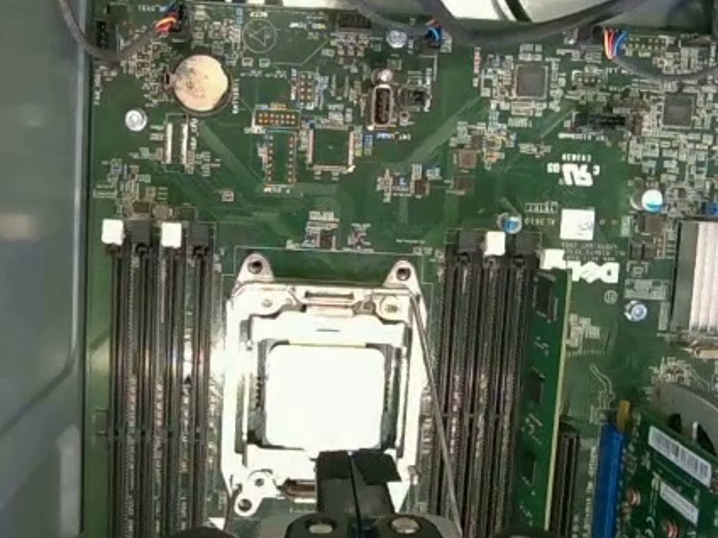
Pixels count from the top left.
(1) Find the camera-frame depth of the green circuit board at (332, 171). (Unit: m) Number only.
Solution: 0.253
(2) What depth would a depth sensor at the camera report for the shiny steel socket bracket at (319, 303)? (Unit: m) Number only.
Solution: 0.254
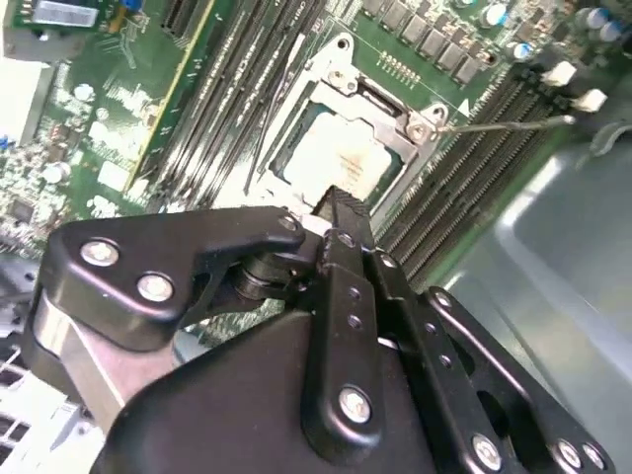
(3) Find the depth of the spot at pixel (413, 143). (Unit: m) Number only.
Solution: 0.195
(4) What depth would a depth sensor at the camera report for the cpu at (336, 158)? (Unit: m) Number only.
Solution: 0.195
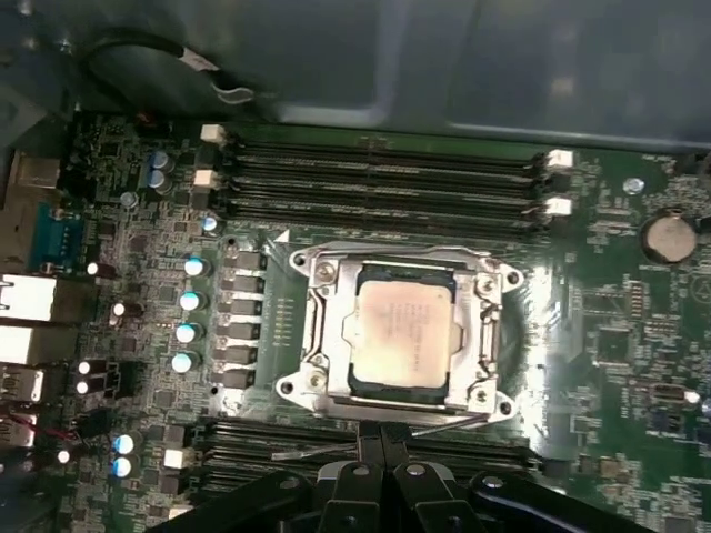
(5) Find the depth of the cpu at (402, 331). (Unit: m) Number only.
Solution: 0.187
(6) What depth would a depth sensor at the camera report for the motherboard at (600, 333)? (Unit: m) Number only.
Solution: 0.193
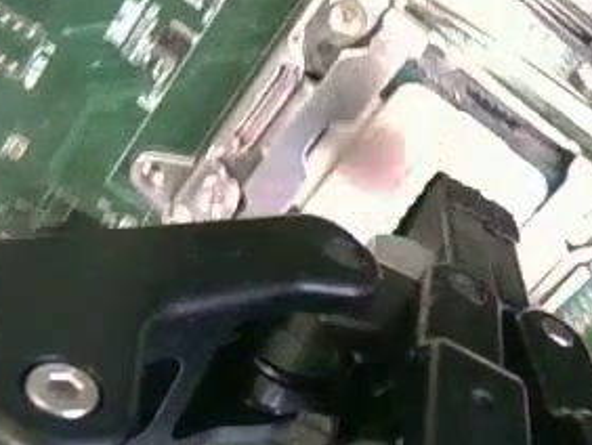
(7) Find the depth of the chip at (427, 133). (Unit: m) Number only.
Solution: 0.165
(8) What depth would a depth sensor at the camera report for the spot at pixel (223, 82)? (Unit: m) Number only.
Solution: 0.171
